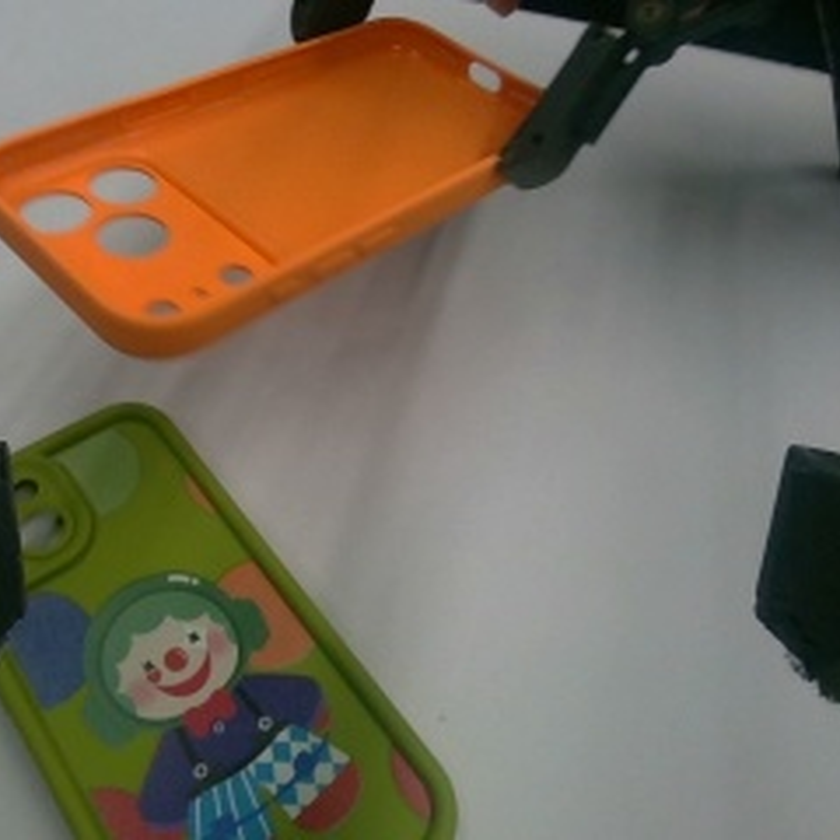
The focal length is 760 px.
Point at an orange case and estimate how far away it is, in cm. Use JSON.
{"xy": [194, 201], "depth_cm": 18.7}
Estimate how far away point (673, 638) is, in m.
0.215
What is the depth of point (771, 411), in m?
0.270
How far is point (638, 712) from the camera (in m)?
0.202
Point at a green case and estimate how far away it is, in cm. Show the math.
Pixel: (211, 726)
Edge pixels: (53, 785), (302, 592)
Size in the image = sqrt((302 - 53)^2 + (785 - 592)^2) = 315 px
Actual size ≈ 7.3 cm
Distance from the camera = focal length * actual size / size in the image = 760 * 7.3 / 315 = 17.6 cm
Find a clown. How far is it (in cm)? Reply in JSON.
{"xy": [246, 761], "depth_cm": 17.6}
